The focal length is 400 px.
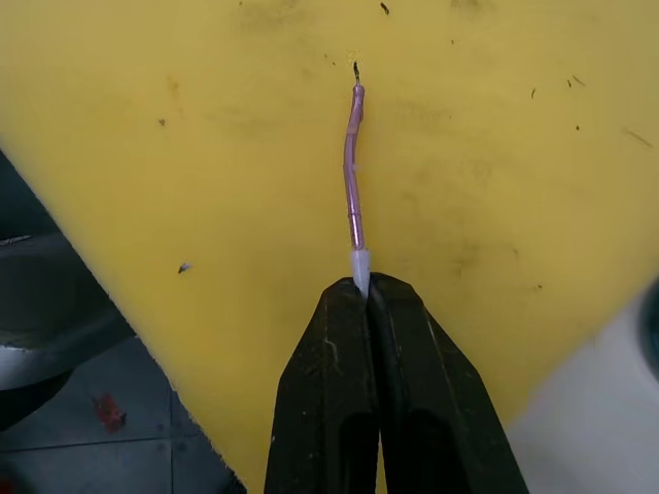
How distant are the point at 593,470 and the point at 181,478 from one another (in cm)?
91.3

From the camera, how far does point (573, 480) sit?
0.115m

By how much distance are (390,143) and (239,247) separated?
5.2cm

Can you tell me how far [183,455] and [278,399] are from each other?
0.920 m

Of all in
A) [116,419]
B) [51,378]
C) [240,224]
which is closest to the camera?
[240,224]

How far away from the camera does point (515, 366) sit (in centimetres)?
10.7

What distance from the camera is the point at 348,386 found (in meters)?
0.063

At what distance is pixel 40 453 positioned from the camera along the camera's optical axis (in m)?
0.822

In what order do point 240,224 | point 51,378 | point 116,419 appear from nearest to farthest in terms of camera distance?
1. point 240,224
2. point 51,378
3. point 116,419

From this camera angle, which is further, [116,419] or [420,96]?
[116,419]

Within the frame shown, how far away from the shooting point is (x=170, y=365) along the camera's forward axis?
0.102m

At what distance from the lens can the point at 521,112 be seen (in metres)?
0.119

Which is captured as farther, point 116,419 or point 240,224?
point 116,419

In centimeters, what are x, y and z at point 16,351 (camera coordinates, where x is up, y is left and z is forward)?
(-6.4, 18.4, 23.2)

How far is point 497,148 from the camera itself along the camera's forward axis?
11.7cm

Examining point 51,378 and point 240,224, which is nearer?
point 240,224

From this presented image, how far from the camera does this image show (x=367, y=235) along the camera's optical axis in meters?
0.110

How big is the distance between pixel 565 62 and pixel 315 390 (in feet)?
0.408

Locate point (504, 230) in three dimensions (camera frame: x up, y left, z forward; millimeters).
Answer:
(4, -49, 113)

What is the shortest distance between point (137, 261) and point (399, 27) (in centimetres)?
10.2

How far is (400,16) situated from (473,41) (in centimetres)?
2.4

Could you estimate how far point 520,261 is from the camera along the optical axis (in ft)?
0.368

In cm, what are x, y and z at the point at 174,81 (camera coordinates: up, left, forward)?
(4.7, 4.5, 11.5)
